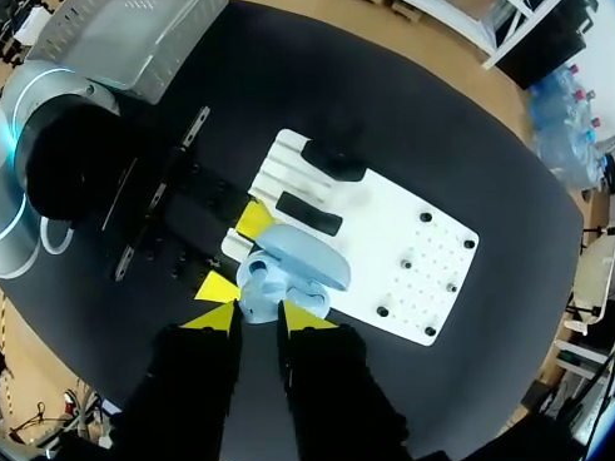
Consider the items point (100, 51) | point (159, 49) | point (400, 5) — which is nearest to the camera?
point (159, 49)

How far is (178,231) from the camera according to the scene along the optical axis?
11.01 inches

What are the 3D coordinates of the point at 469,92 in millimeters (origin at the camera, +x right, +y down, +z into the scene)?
(937, -728, 1126)

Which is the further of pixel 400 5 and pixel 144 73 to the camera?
pixel 400 5

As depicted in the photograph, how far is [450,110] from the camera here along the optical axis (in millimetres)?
312

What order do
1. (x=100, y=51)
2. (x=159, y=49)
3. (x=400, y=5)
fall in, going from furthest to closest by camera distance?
(x=400, y=5) → (x=100, y=51) → (x=159, y=49)

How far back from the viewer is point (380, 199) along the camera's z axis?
0.966 feet

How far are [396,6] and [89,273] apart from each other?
174.3 cm

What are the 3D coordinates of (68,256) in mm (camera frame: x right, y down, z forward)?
(-337, 47, 263)

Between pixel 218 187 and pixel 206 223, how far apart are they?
16.1 cm

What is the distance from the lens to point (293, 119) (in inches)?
11.54

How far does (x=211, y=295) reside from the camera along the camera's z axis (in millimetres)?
135

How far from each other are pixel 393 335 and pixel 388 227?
13.5 centimetres

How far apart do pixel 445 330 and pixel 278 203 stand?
0.28 meters

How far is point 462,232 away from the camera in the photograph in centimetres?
30.5

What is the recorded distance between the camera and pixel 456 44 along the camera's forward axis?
3.690 feet

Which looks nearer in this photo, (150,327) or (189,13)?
(189,13)

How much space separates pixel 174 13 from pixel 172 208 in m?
0.33

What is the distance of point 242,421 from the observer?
11.38 inches

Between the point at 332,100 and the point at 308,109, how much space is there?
0.109 feet

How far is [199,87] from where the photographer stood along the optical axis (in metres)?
0.28

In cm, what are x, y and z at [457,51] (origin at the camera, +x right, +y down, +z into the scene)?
(95.3, -101.4, 112.4)
